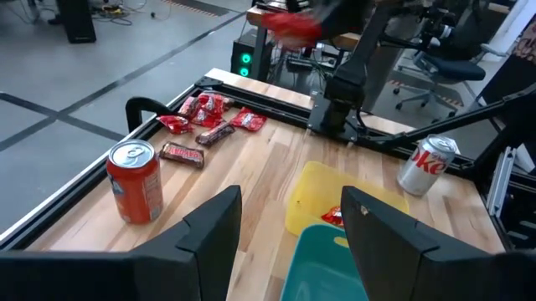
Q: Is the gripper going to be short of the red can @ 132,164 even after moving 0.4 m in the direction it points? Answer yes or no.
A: no
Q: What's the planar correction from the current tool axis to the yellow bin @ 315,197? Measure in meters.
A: right 0.075 m and down 0.201 m
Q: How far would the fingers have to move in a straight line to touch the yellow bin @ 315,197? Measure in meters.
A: roughly 0.418 m
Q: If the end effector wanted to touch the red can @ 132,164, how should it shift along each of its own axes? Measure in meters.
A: left 0.186 m, down 0.076 m and forward 0.222 m
